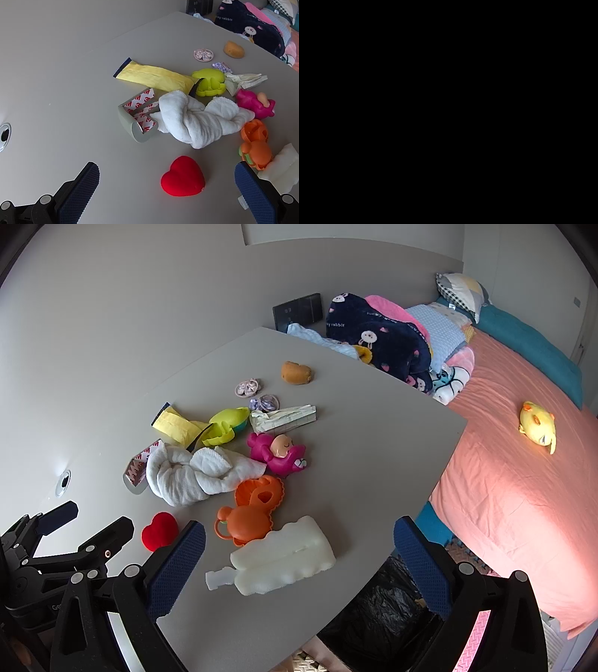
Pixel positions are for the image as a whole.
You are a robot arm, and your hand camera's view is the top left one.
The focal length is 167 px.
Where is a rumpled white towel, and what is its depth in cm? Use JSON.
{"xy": [198, 122], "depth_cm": 18.0}
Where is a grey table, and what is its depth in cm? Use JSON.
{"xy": [65, 79], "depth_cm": 27.8}
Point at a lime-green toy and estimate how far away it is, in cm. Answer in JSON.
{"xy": [210, 82], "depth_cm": 24.3}
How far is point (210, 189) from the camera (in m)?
0.18
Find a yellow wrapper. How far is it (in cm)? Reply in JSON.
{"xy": [152, 78], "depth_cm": 24.6}
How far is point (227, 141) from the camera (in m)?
0.22
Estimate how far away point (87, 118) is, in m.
0.23
